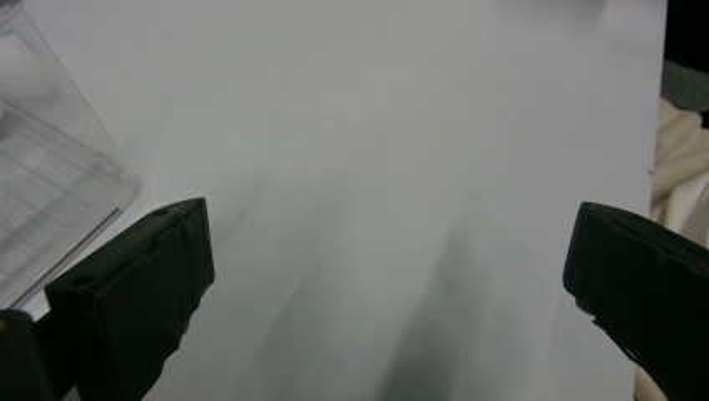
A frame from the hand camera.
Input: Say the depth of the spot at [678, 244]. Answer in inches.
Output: 2.6 inches
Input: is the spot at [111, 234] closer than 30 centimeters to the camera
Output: Yes
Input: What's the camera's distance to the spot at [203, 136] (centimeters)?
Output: 16.2 centimeters
